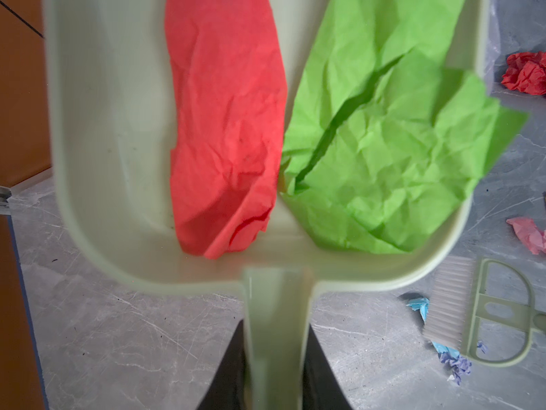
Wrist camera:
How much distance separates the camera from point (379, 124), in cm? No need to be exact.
7 centimeters
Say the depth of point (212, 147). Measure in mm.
79 millimeters
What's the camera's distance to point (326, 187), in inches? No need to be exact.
3 inches
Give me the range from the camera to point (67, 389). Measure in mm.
406 millimeters
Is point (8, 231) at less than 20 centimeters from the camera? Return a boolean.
False
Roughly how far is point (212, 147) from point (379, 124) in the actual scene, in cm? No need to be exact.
6 centimeters
